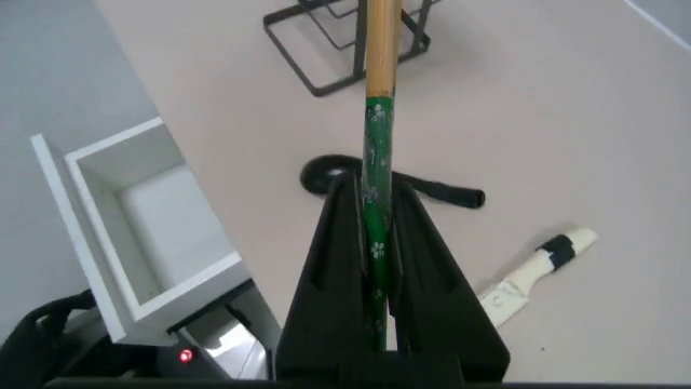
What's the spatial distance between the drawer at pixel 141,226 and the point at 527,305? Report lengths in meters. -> Approximately 0.698 m.
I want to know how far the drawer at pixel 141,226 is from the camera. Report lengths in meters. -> About 0.712 m.
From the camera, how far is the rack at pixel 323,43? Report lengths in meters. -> That's 0.436 m.
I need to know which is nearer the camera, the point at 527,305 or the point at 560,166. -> That's the point at 527,305.
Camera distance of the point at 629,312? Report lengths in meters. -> Roughly 0.350 m.
